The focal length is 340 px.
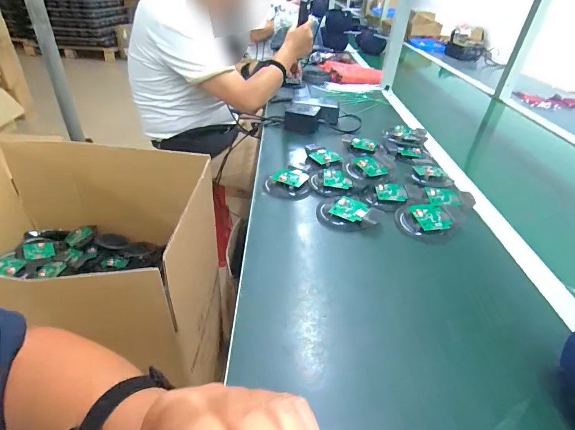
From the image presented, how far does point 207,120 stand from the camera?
1160 mm

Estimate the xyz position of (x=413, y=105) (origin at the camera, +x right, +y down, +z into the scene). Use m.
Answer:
(0.858, -0.746, 2.280)

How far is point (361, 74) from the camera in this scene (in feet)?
4.138

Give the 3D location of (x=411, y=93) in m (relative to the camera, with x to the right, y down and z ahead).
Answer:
(0.819, -0.807, 2.217)

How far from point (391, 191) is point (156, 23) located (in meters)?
0.744

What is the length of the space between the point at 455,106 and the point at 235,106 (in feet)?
5.288

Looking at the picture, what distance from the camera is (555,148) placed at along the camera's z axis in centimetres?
102.8

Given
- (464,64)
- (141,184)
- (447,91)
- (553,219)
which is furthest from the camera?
(447,91)

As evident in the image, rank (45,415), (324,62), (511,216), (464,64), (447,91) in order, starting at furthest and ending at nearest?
(447,91), (464,64), (324,62), (511,216), (45,415)

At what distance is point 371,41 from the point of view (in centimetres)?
181.1

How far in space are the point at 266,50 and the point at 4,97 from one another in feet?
5.131

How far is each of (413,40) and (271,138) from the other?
1.782m

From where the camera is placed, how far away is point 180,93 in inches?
40.50

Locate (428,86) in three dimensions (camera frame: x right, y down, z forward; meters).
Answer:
(0.886, -0.805, 2.103)

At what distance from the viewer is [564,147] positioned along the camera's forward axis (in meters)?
1.003

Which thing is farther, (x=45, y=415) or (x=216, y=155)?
(x=216, y=155)

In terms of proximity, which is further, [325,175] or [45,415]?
[325,175]

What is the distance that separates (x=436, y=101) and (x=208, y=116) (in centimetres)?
162.2

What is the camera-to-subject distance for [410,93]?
7.297 feet

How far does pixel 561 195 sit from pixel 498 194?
0.206 m

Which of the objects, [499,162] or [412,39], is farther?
[412,39]

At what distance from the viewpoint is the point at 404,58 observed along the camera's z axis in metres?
2.065

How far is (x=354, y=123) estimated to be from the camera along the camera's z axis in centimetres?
96.0
